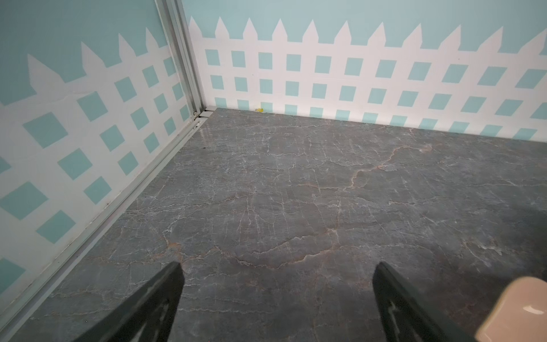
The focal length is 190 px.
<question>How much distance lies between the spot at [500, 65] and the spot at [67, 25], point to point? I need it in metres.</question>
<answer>~0.654 metres</answer>
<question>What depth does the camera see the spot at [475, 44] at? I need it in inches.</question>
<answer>~12.7 inches</answer>
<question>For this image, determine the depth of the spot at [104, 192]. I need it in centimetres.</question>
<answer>~30.2 centimetres</answer>
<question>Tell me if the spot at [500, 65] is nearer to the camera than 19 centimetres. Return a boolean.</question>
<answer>false</answer>
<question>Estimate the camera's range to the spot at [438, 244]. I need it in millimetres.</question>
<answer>~214 millimetres</answer>
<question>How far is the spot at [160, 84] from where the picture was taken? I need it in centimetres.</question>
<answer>~38.3 centimetres</answer>
